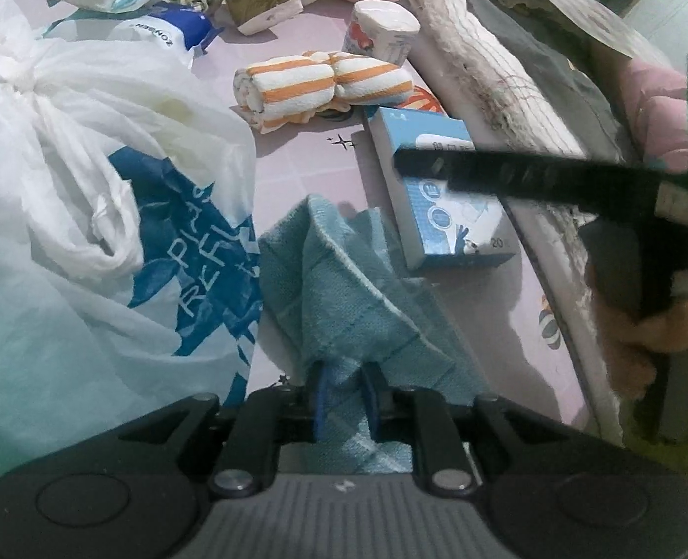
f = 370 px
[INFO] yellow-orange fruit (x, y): can't see any yellow-orange fruit
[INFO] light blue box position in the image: [444, 215]
